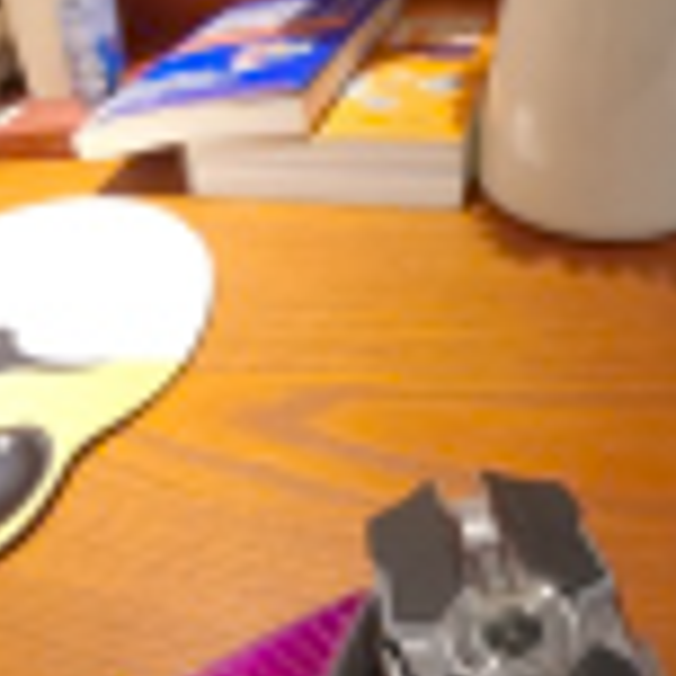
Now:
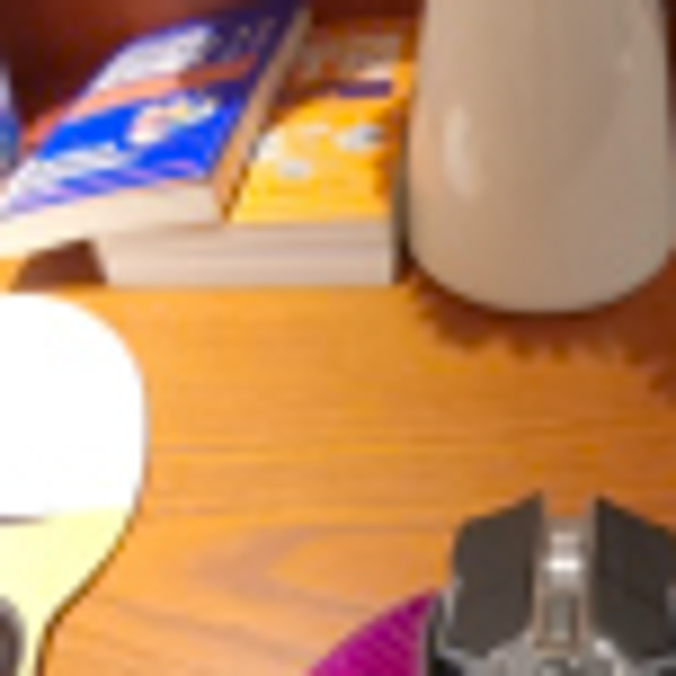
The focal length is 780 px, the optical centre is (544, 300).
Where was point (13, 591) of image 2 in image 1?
[48, 421]
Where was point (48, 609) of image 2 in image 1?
[80, 438]
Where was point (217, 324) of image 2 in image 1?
[291, 229]
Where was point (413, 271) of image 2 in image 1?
[480, 199]
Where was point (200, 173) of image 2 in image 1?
[294, 87]
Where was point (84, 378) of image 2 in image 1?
[158, 260]
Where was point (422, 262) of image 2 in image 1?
[489, 191]
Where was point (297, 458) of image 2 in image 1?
[351, 333]
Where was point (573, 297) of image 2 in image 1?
[626, 227]
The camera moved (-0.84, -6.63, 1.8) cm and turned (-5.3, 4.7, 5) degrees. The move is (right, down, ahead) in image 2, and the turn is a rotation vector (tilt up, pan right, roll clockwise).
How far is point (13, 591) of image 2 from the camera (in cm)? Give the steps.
Match in image 1: (48, 421)
Lens distortion: too large to triangulate
Depth by eye ≈ 22.2 cm
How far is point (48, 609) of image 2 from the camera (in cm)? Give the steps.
Match in image 1: (80, 438)
Lens distortion: too large to triangulate
Depth by eye ≈ 22.0 cm
